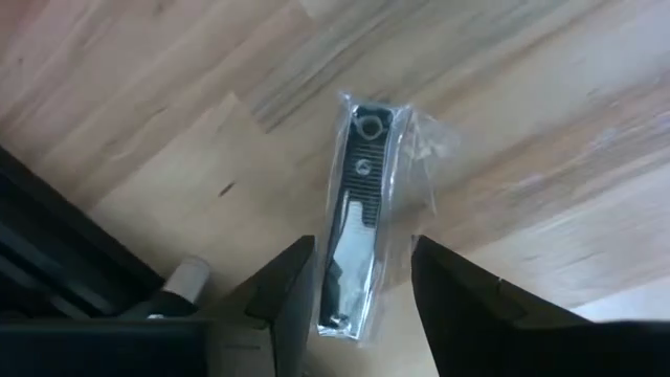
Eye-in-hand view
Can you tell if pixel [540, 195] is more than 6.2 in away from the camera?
no
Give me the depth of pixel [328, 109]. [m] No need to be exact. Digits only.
0.10
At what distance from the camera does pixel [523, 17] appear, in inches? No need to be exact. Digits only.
3
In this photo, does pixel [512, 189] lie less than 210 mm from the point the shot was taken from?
yes
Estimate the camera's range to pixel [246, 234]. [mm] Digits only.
119
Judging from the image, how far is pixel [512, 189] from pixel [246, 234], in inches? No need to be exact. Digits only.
3
